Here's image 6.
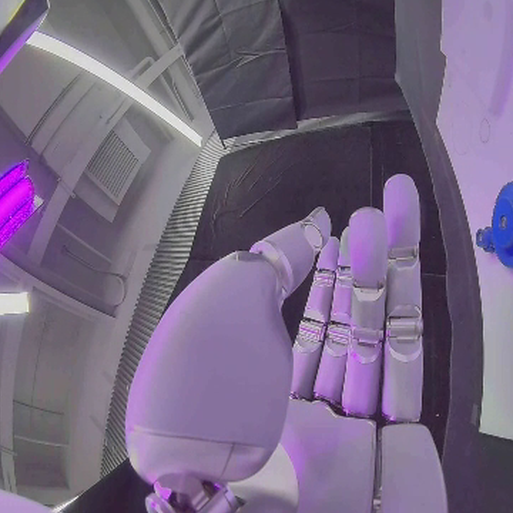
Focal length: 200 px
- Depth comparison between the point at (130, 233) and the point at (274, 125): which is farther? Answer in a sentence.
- The point at (130, 233) is the farther one.
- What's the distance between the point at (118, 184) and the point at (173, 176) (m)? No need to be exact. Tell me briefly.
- About 0.6 m, straight-line.
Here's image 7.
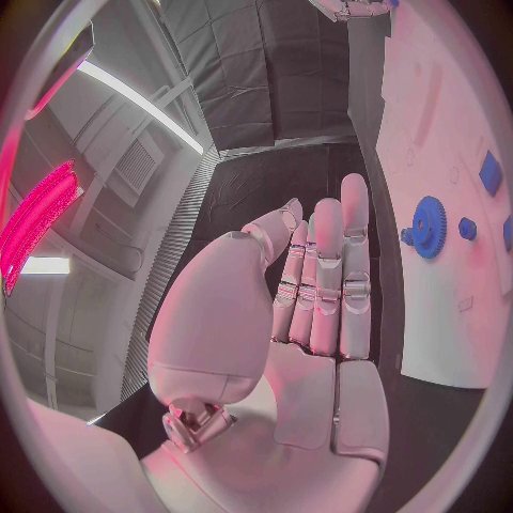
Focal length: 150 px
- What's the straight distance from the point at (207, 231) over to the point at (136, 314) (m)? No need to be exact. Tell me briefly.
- Somewhere around 1.1 m.
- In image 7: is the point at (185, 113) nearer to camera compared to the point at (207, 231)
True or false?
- False
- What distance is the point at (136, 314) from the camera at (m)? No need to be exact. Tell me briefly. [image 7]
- 1.1 m or so.
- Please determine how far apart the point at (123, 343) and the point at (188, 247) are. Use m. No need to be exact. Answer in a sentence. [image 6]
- I get 0.8 m.
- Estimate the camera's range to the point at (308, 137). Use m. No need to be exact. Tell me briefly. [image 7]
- 1.0 m or so.
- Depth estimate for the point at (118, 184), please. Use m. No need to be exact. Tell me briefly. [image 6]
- About 1.6 m.
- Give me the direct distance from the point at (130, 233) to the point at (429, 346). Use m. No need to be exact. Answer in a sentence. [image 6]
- It comes to 2.2 m.
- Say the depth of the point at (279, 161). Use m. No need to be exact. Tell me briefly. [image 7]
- 1.1 m.
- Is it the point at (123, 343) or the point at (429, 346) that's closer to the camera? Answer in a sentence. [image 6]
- The point at (429, 346) is the nearer one.
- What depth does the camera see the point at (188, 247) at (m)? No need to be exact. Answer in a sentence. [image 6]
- The camera is 1.3 m from the point at (188, 247).
